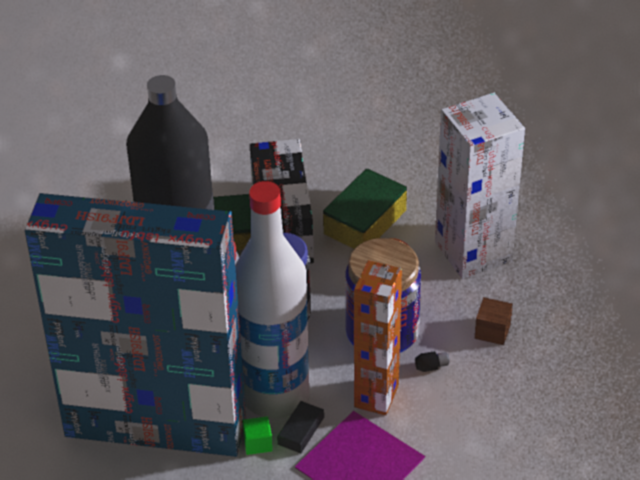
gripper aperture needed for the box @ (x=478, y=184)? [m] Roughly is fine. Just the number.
0.1
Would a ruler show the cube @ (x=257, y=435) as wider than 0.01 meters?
yes
